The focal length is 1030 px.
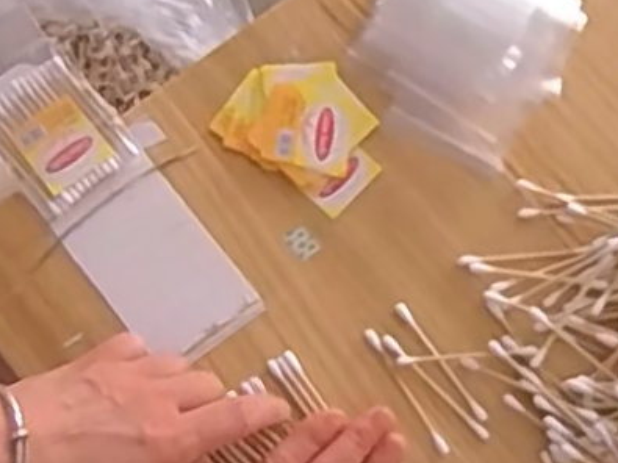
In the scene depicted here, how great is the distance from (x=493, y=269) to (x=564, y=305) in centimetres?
3.8

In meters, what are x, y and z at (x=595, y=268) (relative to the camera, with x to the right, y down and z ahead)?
(0.141, 0.019, 0.515)

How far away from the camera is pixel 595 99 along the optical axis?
1.778ft

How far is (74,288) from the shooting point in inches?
20.10

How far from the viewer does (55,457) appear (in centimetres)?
41.4

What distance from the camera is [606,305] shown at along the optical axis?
0.512 meters

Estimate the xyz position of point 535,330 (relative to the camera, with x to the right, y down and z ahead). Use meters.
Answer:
(0.111, 0.050, 0.512)

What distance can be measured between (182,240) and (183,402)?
9.6 centimetres

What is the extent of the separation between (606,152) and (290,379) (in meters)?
0.200

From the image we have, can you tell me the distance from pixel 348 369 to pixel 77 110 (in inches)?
7.52

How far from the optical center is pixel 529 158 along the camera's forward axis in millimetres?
534

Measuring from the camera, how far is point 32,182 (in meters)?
0.517

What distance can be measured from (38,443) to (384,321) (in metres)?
0.182

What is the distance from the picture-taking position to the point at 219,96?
1.769 feet

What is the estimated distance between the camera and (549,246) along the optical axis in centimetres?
52.3

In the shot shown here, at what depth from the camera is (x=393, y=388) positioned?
0.501 meters

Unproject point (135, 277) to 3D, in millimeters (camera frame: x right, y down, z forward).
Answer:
(-87, 24, 512)

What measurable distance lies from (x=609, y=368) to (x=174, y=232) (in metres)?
0.224
